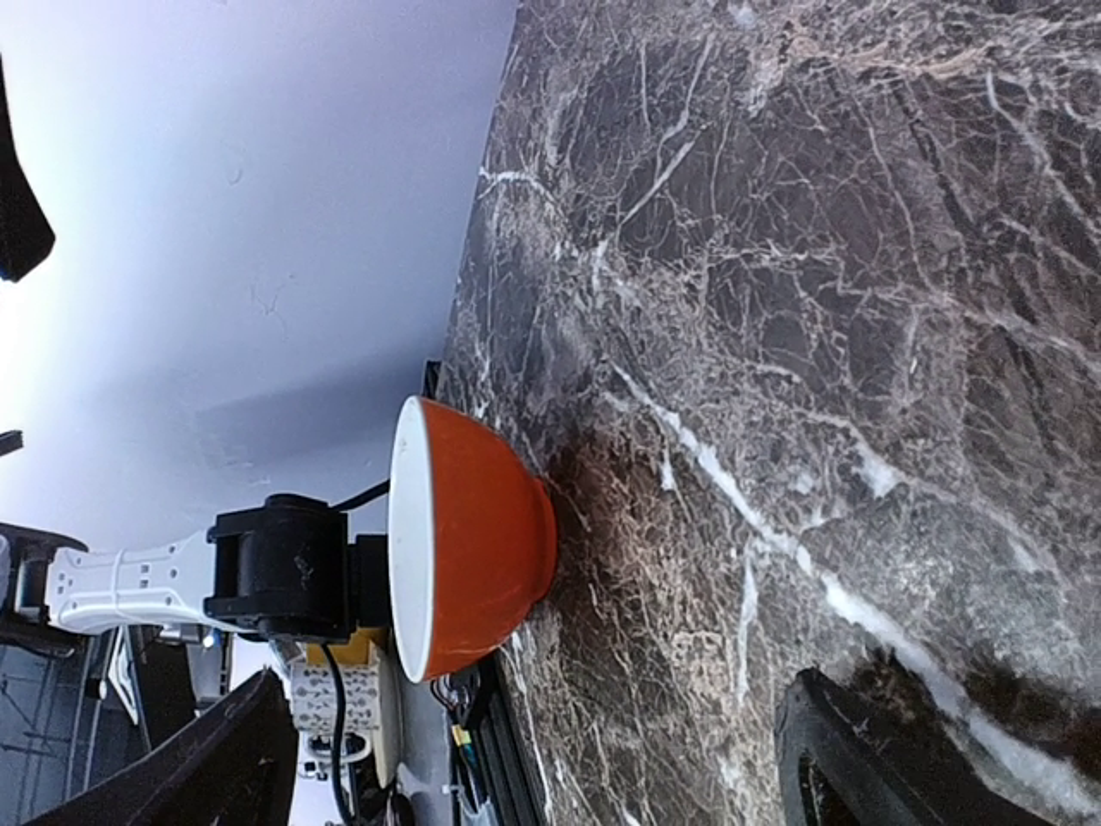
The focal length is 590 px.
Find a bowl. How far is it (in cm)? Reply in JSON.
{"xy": [472, 554], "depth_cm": 19.1}
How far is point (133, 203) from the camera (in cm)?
38.1
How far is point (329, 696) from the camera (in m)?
0.602
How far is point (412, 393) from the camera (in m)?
0.552
